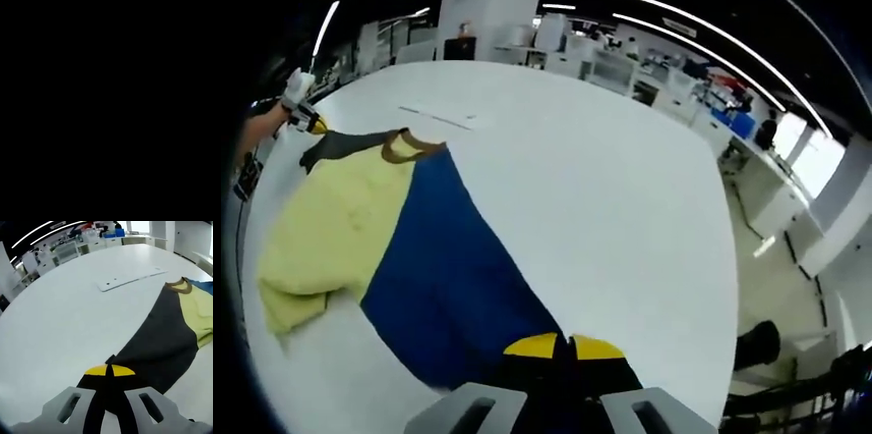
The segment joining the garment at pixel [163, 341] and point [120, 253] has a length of 0.584 m.
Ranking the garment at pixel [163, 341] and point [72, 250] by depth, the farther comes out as point [72, 250].
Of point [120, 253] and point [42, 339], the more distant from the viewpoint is point [120, 253].
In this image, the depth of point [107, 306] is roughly 0.218 m.
